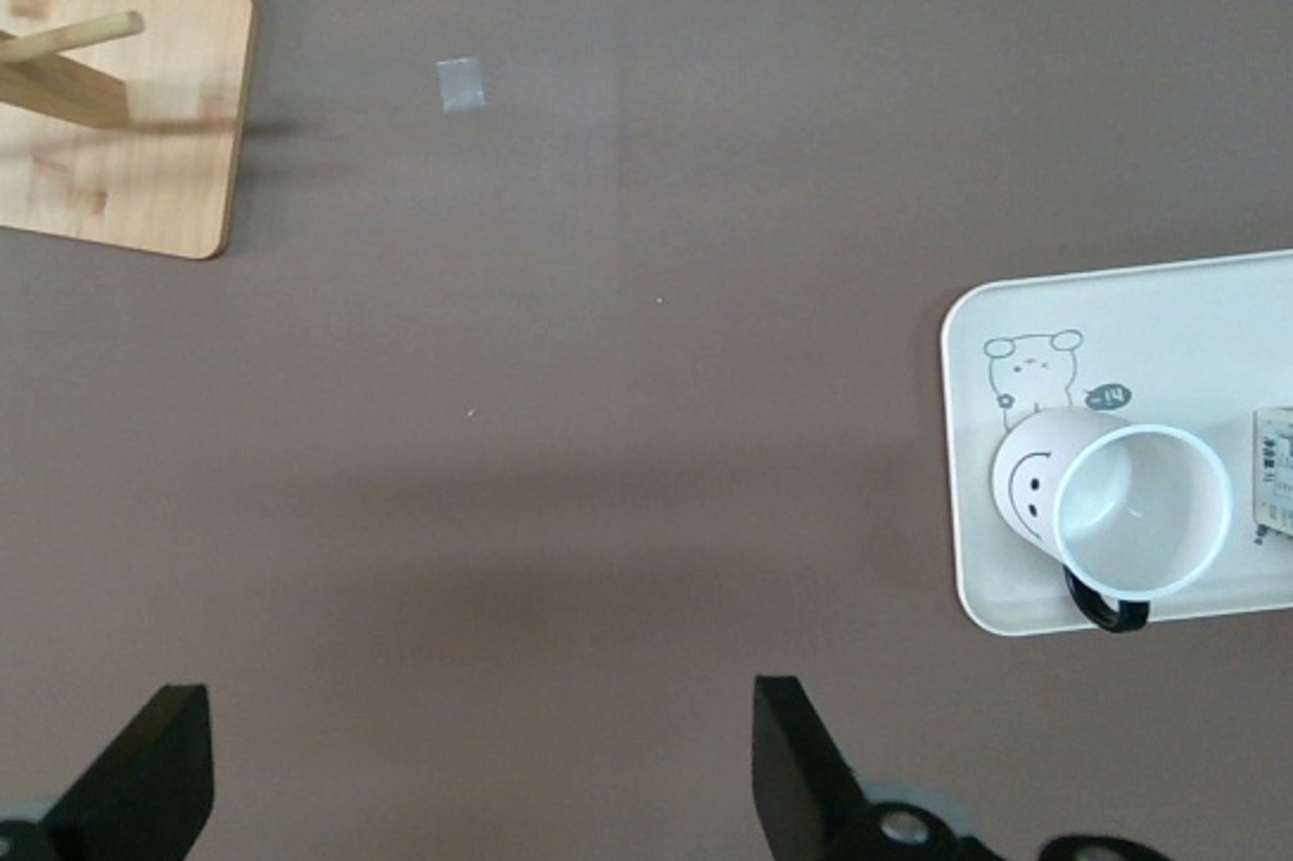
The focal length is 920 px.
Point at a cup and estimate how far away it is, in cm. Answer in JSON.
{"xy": [1125, 499], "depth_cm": 55.4}
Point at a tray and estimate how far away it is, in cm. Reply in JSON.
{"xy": [1189, 345], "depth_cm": 55.4}
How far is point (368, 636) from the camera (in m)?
0.577
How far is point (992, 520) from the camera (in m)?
0.565
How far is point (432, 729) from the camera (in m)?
0.583
